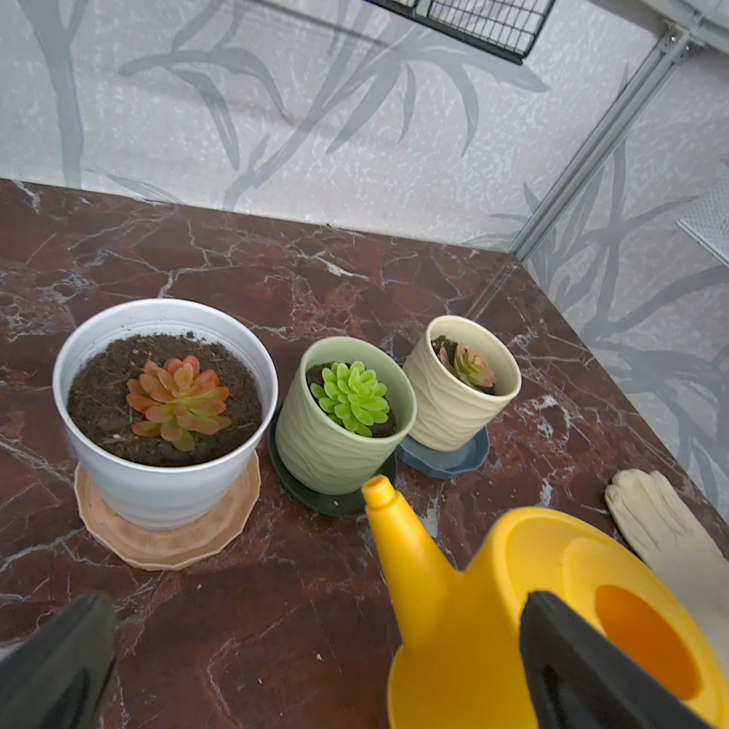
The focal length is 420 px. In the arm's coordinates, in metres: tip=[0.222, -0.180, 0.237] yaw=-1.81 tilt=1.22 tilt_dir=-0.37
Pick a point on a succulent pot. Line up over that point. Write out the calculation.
Succulent pot: at (329, 457)
Going straight down, the gripper lands at: (189, 721)
Offset right in the image ≈ 0.073 m
Offset up in the image ≈ 0.151 m
Image right, in the arm's axes = (cos(yaw), sin(yaw)) = (cos(-1.81), sin(-1.81)) = (-0.237, -0.972)
Image up, in the arm's axes = (-sin(yaw), cos(yaw)) = (0.972, -0.237)
Move = offset right × image right + offset up × image up = 0.073 × (-0.237, -0.972) + 0.151 × (0.972, -0.237) = (0.129, -0.107) m
Goal = tip + move = (0.222, -0.180) + (0.129, -0.107) = (0.351, -0.287) m
Distance to move = √(0.129² + (-0.107)²) = 0.168 m
Lined up before the move (within 0.02 m)? 0.168 ≥ 0.02, so no
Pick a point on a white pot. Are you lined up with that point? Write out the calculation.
White pot: at (158, 496)
Going straight down, the gripper lands at: (189, 721)
Offset right in the image ≈ -0.044 m
Offset up in the image ≈ 0.087 m
Image right, in the arm's axes = (cos(yaw), sin(yaw)) = (cos(-1.81), sin(-1.81)) = (-0.237, -0.972)
Image up, in the arm's axes = (-sin(yaw), cos(yaw)) = (0.972, -0.237)
Move = offset right × image right + offset up × image up = -0.044 × (-0.237, -0.972) + 0.087 × (0.972, -0.237) = (0.095, 0.022) m
Goal = tip + move = (0.222, -0.180) + (0.095, 0.022) = (0.317, -0.158) m
Distance to move = √(0.095² + 0.022²) = 0.098 m
Lined up (within 0.02 m)? 0.098 ≥ 0.02, so no
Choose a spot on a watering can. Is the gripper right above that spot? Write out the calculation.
Watering can: at (460, 706)
Going straight down, the gripper lands at: (189, 721)
Offset right in the image ≈ 0.100 m
Offset up in the image ≈ -0.004 m
Image right, in the arm's axes = (cos(yaw), sin(yaw)) = (cos(-1.81), sin(-1.81)) = (-0.237, -0.972)
Image up, in the arm's axes = (-sin(yaw), cos(yaw)) = (0.972, -0.237)
Move = offset right × image right + offset up × image up = 0.100 × (-0.237, -0.972) + (-0.004) × (0.972, -0.237) = (-0.028, -0.096) m
Goal = tip + move = (0.222, -0.180) + (-0.028, -0.096) = (0.194, -0.276) m
Distance to move = √((-0.028)² + (-0.096)²) = 0.100 m
Lined up (within 0.02 m)? 0.100 ≥ 0.02, so no
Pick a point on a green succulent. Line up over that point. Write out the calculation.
Green succulent: at (350, 394)
Going straight down, the gripper lands at: (189, 721)
Offset right in the image ≈ 0.082 m
Offset up in the image ≈ 0.191 m
Image right, in the arm's axes = (cos(yaw), sin(yaw)) = (cos(-1.81), sin(-1.81)) = (-0.237, -0.972)
Image up, in the arm's axes = (-sin(yaw), cos(yaw)) = (0.972, -0.237)
Move = offset right × image right + offset up × image up = 0.082 × (-0.237, -0.972) + 0.191 × (0.972, -0.237) = (0.166, -0.125) m
Goal = tip + move = (0.222, -0.180) + (0.166, -0.125) = (0.388, -0.305) m
Distance to move = √(0.166² + (-0.125)²) = 0.208 m
Lined up before the move (within 0.02 m)? 0.208 ≥ 0.02, so no
